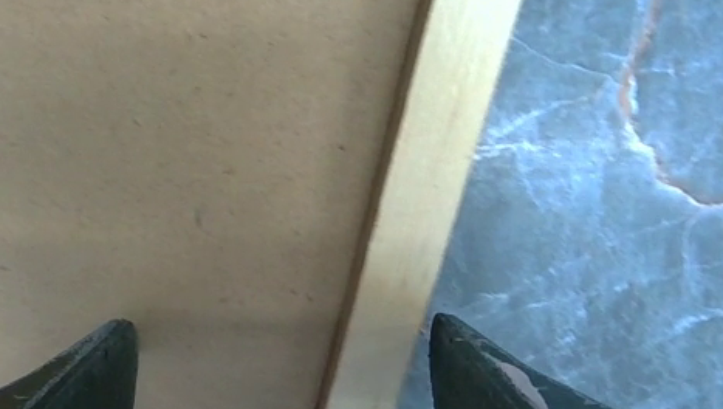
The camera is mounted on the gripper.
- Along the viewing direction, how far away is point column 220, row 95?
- 0.135 metres
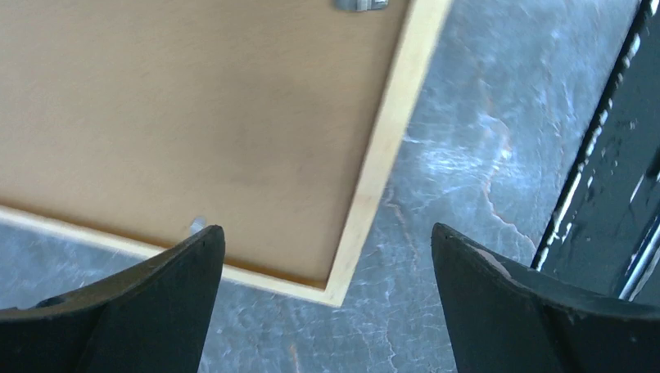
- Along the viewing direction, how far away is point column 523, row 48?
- 0.205 metres
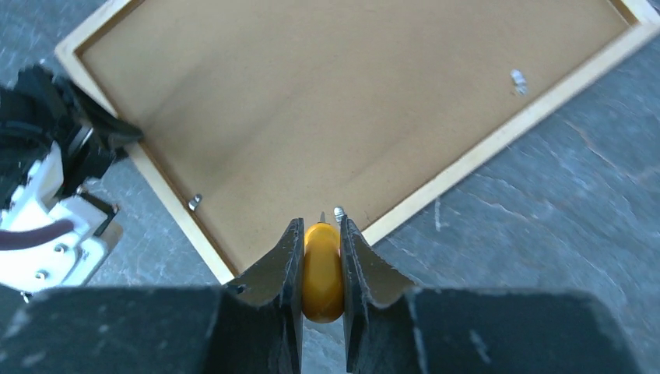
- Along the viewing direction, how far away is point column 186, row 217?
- 0.323 metres
